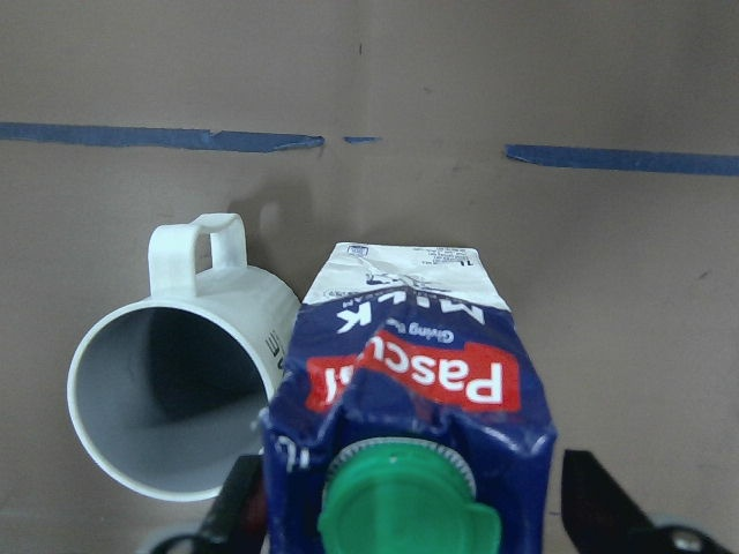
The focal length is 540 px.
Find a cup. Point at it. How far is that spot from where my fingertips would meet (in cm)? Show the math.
Where the fingertips would meet: pixel (411, 470), depth ≈ 16.0 cm
Cup: pixel (176, 374), depth ≈ 27.6 cm
Forward = object depth − fingertip depth = 27.6 − 16.0 = 11.6 cm
Right of the fingertips ≈ -11.2 cm
Down from the fingertips ≈ -0.8 cm
Straight-line distance = √(forward² + right² + down²) = √(11.6² + (-11.2)² + (-0.8)²) = 16.1 cm
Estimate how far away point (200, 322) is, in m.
0.288
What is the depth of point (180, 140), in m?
0.277
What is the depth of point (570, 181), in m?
0.273
